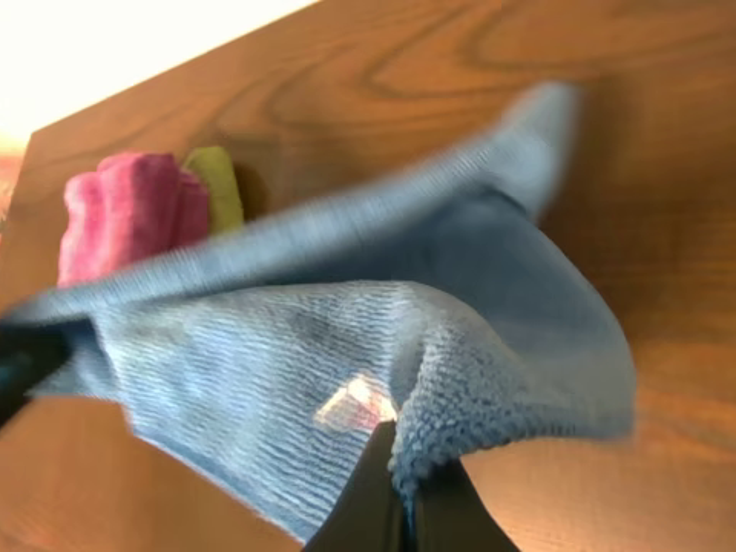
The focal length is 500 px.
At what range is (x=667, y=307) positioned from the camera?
0.227m

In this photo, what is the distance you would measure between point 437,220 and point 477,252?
0.027 meters

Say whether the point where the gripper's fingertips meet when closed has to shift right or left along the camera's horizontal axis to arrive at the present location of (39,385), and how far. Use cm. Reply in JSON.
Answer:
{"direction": "left", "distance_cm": 15.5}

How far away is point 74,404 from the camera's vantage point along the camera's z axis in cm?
54.3

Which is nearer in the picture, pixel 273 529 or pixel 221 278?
pixel 221 278

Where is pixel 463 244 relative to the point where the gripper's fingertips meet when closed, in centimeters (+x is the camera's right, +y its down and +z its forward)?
(4.4, -5.1, 15.9)

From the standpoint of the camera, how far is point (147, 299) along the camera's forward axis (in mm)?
218

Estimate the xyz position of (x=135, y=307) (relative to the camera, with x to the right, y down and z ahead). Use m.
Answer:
(-0.099, 0.014, 0.220)

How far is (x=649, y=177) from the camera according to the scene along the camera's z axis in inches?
9.63

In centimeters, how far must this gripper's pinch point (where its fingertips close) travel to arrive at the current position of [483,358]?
2.5

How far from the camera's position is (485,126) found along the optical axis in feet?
1.024

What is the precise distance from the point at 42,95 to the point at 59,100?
0.078 ft

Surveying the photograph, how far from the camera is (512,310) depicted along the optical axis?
0.237 metres

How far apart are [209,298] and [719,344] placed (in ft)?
0.730

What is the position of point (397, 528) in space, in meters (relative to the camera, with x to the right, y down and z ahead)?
(0.004, 0.032, 0.063)

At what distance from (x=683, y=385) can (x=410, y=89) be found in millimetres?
259

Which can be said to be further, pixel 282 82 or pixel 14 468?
pixel 14 468

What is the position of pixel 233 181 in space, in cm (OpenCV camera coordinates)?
(-11.7, -8.3, 44.6)

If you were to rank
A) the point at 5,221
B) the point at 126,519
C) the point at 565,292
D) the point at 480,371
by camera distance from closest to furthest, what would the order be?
the point at 480,371 < the point at 565,292 < the point at 126,519 < the point at 5,221

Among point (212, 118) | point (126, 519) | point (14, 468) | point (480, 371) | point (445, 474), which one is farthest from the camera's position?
point (14, 468)

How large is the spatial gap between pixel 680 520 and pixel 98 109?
0.779 m

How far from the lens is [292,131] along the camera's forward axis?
1.414 feet

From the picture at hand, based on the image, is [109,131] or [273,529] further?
[109,131]

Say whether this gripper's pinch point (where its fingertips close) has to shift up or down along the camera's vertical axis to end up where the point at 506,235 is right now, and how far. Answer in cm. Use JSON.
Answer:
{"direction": "up", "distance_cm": 5.5}

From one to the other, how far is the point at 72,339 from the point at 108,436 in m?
0.299

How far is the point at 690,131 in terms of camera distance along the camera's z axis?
0.237 m

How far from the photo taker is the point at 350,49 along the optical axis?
1.346ft
